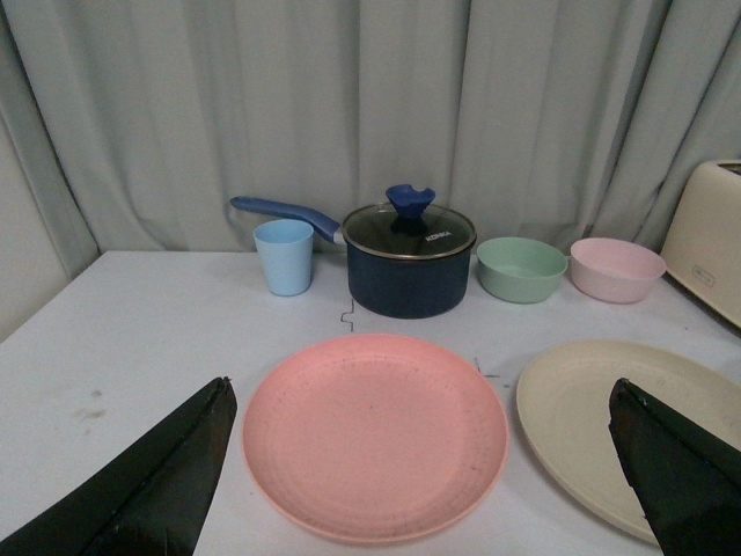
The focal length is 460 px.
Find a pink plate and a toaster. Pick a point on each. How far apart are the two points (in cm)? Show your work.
Pink plate: pixel (376, 433), depth ~ 41.7 cm
Toaster: pixel (701, 251), depth ~ 58.8 cm
Gap across the image ~ 45.5 cm
Depth gap = 58.8 - 41.7 = 17.1 cm
Total distance = sqrt(gap across the image**2 + depth gap**2) = sqrt(45.5**2 + 17.1**2) = 48.6 cm
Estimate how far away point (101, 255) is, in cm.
71.4
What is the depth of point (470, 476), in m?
0.370
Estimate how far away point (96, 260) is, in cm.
69.9
